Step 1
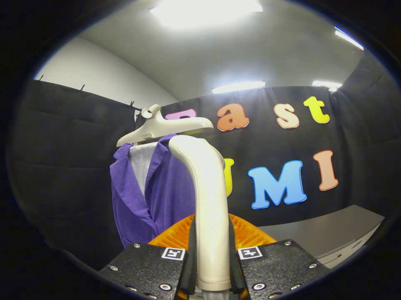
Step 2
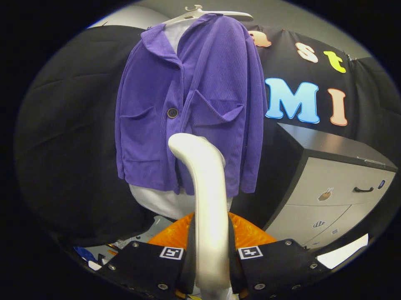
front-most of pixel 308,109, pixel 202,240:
pixel 202,240
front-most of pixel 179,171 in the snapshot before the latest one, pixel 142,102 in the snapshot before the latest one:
pixel 179,171 in the snapshot before the latest one
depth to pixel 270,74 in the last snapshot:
63.8 cm
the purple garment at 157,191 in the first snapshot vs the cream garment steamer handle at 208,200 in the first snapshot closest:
the cream garment steamer handle
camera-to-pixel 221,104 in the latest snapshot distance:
24.4 cm
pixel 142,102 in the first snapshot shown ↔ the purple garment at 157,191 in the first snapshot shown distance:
236.3 cm
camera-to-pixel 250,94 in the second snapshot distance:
24.1 cm
